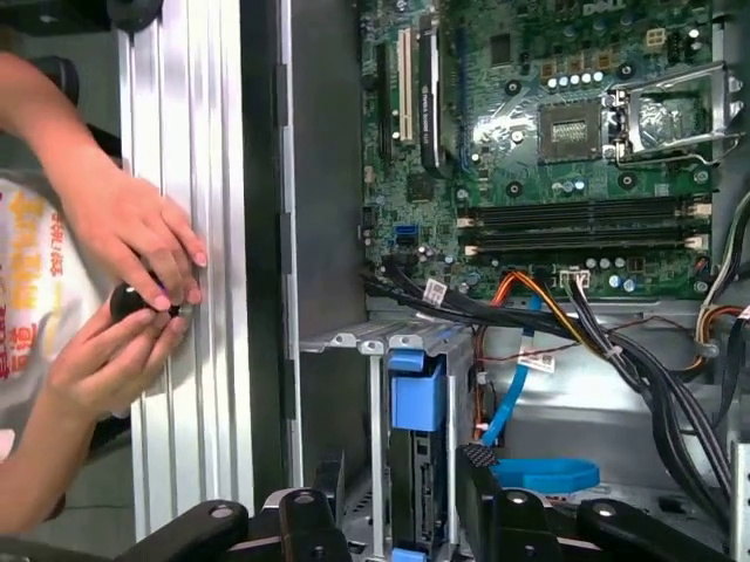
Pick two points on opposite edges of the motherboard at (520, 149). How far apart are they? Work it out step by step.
Actual size ≈ 24.5 cm
Endpoints: (363, 149), (715, 149)
Apparent size = 715 - 363 = 352 px
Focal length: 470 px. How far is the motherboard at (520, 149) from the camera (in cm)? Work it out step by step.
Depth = focal length · actual size / apparent size = 470 · 24.5 / 352 = 32.7 cm
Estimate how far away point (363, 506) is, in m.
0.303
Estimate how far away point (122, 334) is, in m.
0.425
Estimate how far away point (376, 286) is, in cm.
33.6
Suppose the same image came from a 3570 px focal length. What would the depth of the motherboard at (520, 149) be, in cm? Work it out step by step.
Depth = focal length · actual size / apparent size = 3570 · 24.5 / 352 = 248.5 cm
